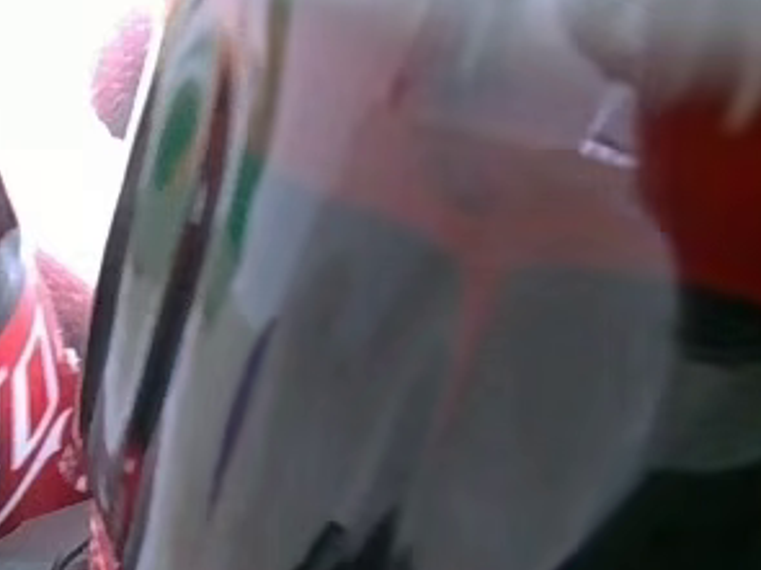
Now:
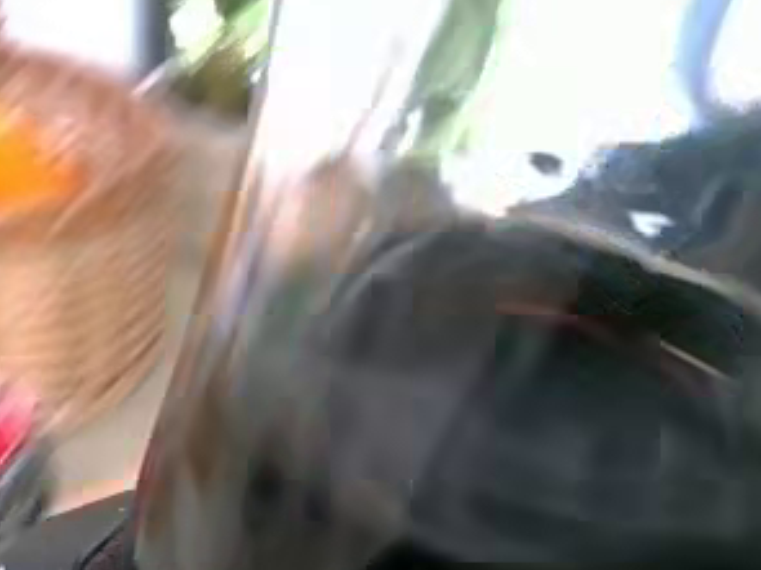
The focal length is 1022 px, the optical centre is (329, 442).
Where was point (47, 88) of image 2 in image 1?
out of view
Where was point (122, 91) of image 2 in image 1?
out of view
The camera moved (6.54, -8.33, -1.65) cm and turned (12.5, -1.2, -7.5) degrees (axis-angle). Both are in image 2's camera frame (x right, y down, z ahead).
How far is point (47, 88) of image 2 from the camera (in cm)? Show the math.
Same point in image 1: out of view, so can't triangulate
Estimated depth ~ 48.6 cm
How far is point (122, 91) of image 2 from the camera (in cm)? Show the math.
Same point in image 1: out of view, so can't triangulate
Estimated depth ~ 47.2 cm
